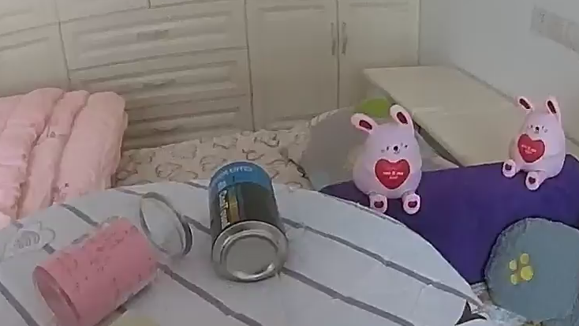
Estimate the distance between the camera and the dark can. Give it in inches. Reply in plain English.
15.9 inches, roughly.
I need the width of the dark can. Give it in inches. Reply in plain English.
roughly 2.4 inches
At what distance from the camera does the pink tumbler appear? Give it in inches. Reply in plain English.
Depth: 14.4 inches.
